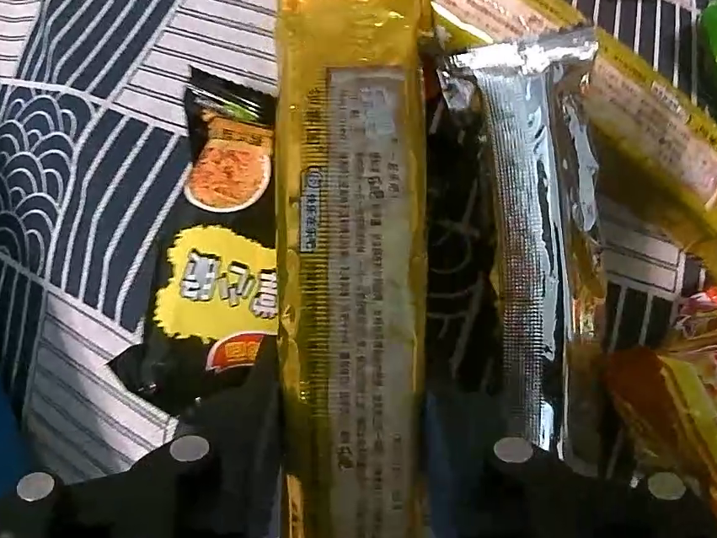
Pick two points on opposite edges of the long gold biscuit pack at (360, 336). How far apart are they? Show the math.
Real size ≈ 2.9 cm
Endpoints: (280, 335), (424, 337)
Size in pixels = √((424 - 280)² + (337 - 335)²) = 144 px
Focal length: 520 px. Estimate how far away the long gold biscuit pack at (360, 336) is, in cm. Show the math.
Distance from the camera = focal length · real size / size in pixels = 520 · 2.9 / 144 = 10.5 cm
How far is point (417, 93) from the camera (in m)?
0.110
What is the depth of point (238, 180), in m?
0.136
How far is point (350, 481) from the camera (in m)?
0.094
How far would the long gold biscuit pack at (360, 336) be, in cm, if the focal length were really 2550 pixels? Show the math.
Distance from the camera = focal length · real size / size in pixels = 2550 · 2.9 / 144 = 51.4 cm
